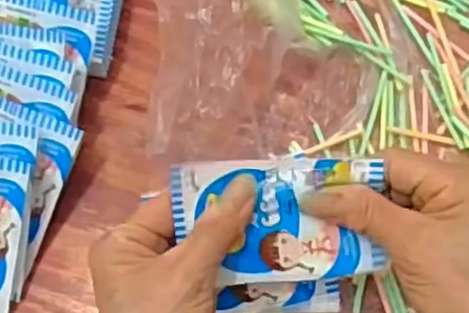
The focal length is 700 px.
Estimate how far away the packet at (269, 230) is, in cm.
34.8
